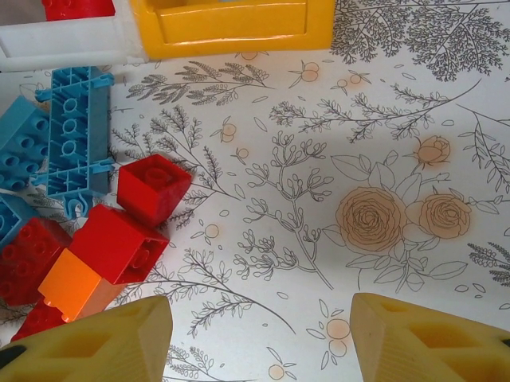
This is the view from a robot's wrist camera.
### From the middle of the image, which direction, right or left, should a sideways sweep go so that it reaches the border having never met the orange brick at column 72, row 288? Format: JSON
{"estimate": "right"}

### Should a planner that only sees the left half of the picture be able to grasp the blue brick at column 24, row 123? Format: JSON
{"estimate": "yes"}

